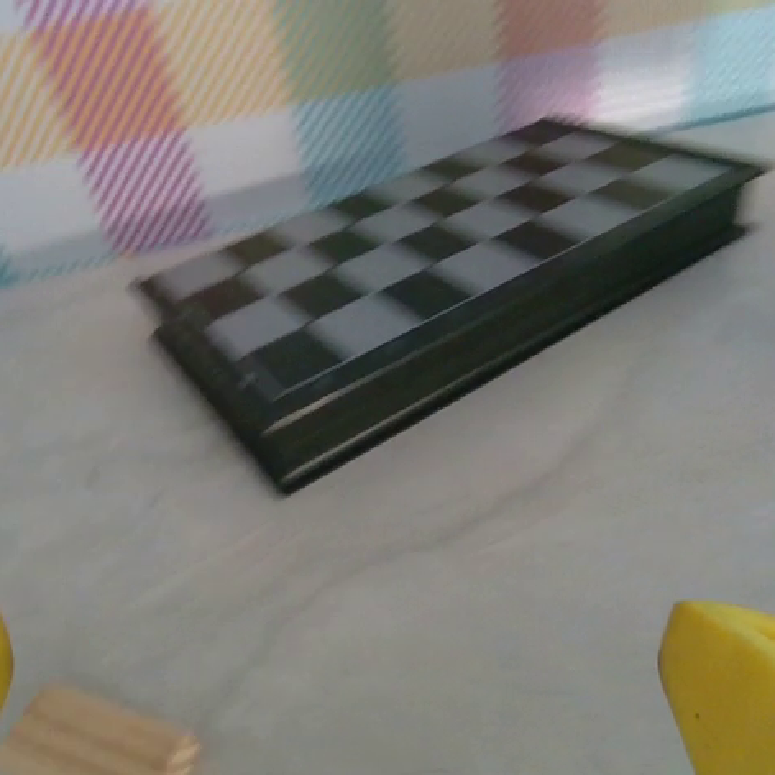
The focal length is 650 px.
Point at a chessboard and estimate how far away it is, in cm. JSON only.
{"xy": [329, 329], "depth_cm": 32.3}
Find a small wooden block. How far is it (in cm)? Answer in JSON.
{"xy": [73, 739], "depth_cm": 20.8}
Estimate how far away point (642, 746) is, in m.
0.194
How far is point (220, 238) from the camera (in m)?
0.548
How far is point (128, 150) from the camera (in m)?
0.518
